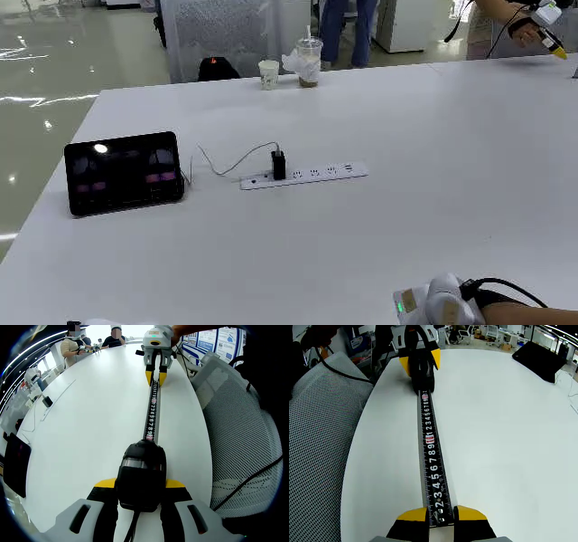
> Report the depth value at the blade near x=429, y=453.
158 millimeters.
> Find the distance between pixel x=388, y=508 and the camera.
I'd estimate 125 millimeters.
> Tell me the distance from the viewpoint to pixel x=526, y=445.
Depth: 158 millimeters.
